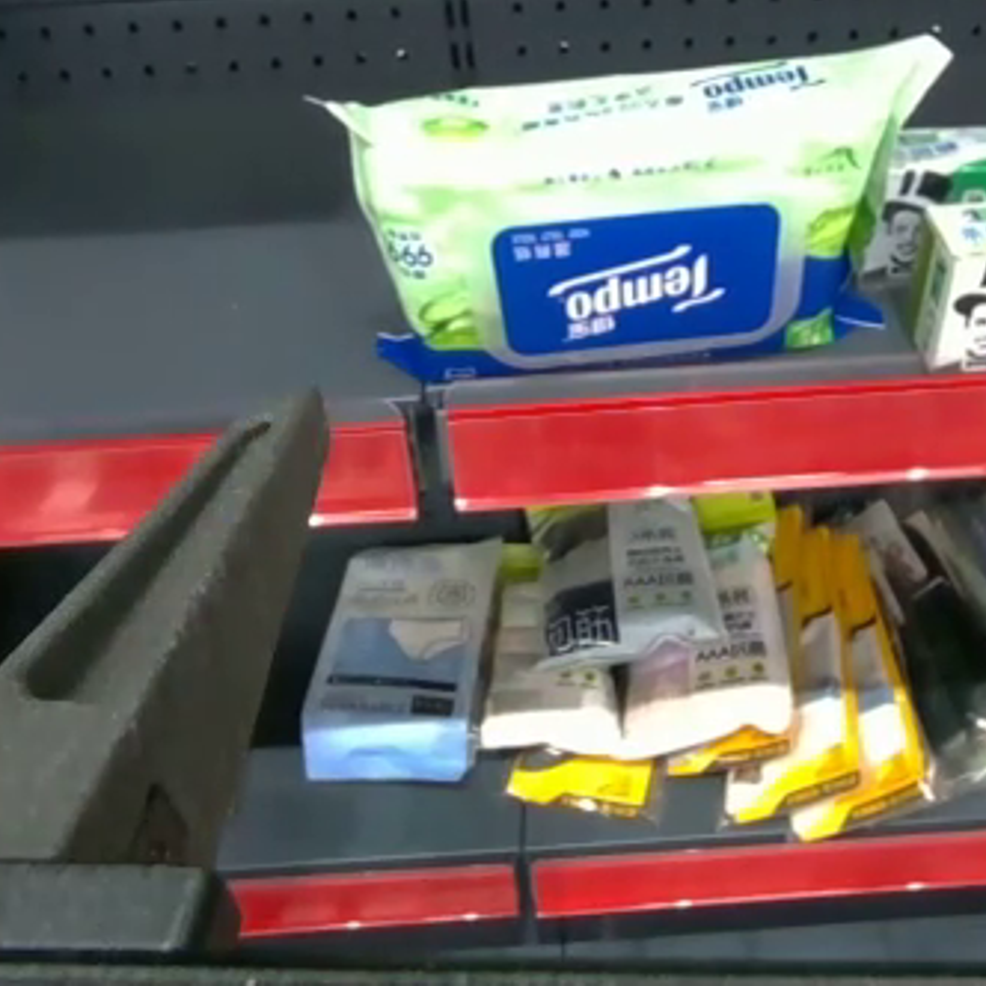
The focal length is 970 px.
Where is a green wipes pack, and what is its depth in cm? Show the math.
Position in the image: (616, 224)
Endpoints: (380, 247), (881, 190)
Size in the image = sqrt((881 - 380)**2 + (247 - 190)**2) = 504 px
Physical size ~ 17.6 cm
Depth = focal length * physical size / size in the image = 970 * 17.6 / 504 = 33.9 cm
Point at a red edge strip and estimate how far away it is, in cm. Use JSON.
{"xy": [684, 880], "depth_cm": 74.4}
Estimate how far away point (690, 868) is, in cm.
74.1
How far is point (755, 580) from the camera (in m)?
0.775
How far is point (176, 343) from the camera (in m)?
0.404
